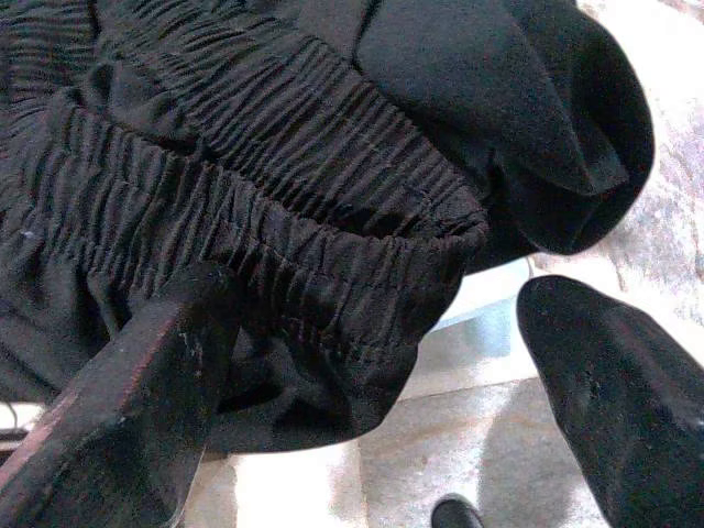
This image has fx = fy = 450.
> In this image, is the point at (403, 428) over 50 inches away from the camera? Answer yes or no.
no
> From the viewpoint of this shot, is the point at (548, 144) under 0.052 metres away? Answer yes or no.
no
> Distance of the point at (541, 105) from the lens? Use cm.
9.9
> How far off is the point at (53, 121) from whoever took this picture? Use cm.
10.2
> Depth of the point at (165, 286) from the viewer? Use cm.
8.5
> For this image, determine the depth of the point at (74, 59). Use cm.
12.9
